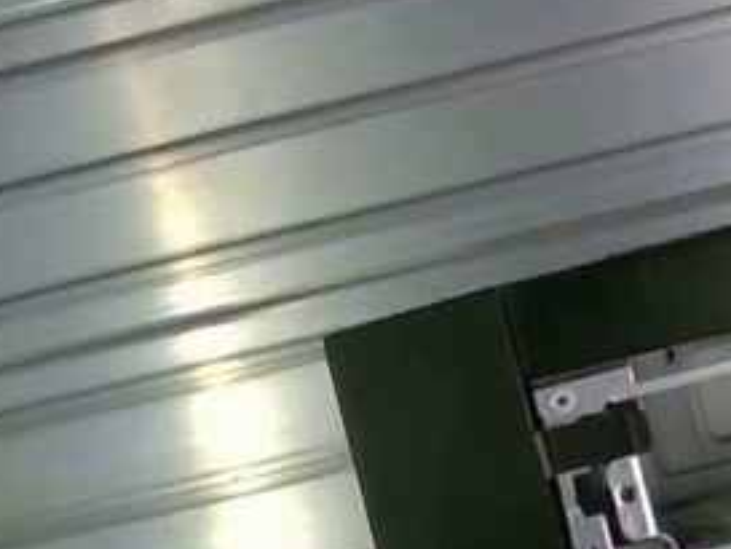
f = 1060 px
Checking pixel (143, 491) against pixel (555, 427), the one with less depth is pixel (555, 427).
Looking through the camera, pixel (119, 228) is about 15.9 inches away.
Between pixel (119, 228) and pixel (499, 49), the distance is 6.0 inches.
The camera is separated from pixel (349, 306) by 15.3 inches.
In the real scene, pixel (140, 183) and pixel (555, 427) are separated by 9.4 inches, point to point.
The camera is separated from pixel (499, 49) by 15.4 inches.
The camera sees pixel (140, 183) at a depth of 15.9 inches.
The camera sees pixel (207, 156) at a depth of 15.8 inches.
